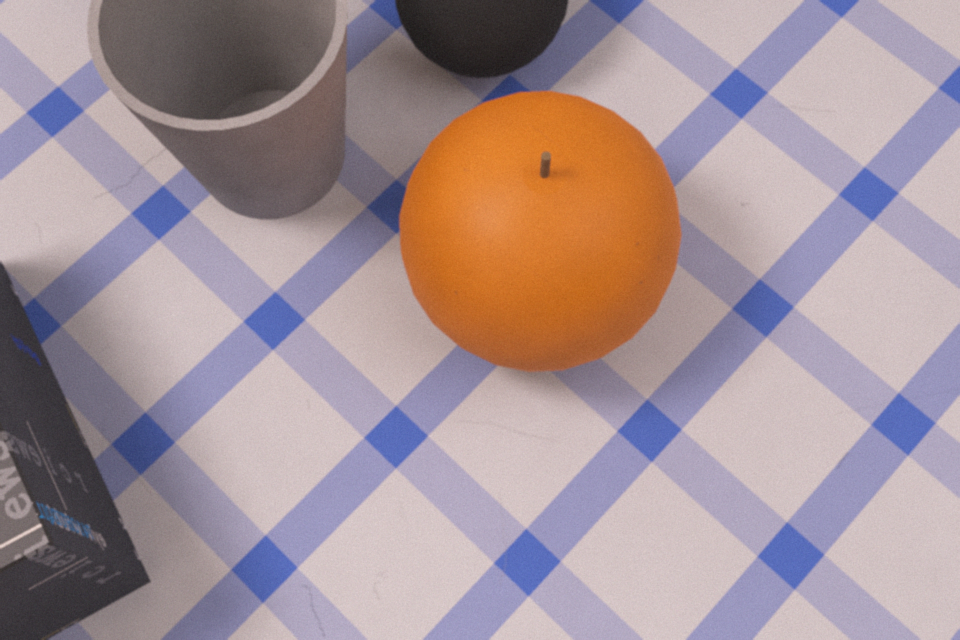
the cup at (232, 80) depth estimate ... 37.1 centimetres
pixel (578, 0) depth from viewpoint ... 39.6 centimetres
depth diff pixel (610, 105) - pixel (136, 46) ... 5.7 centimetres
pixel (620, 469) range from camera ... 34.1 centimetres
